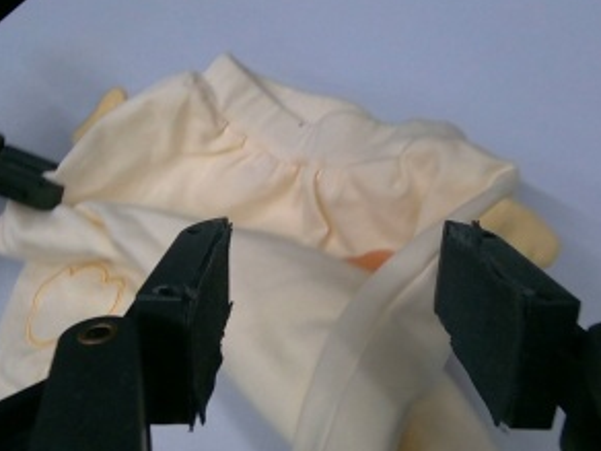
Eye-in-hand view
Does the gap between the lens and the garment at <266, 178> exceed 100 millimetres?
yes

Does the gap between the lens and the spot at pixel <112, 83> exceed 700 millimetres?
no

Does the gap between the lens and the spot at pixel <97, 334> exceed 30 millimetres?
yes

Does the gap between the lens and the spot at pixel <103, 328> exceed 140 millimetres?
no

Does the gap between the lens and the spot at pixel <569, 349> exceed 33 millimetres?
yes

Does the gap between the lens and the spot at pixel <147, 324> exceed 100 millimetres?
no

